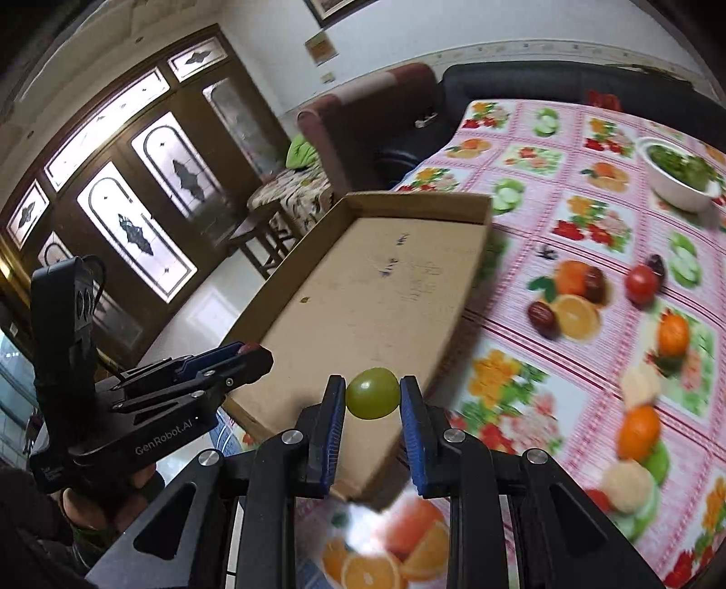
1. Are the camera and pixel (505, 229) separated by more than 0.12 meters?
yes
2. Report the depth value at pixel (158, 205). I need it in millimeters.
2026 millimeters
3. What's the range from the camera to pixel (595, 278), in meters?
0.176 meters
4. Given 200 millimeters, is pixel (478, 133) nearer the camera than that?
no
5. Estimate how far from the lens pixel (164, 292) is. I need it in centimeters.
237.5 centimeters
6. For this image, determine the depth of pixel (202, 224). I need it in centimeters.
248.8 centimeters
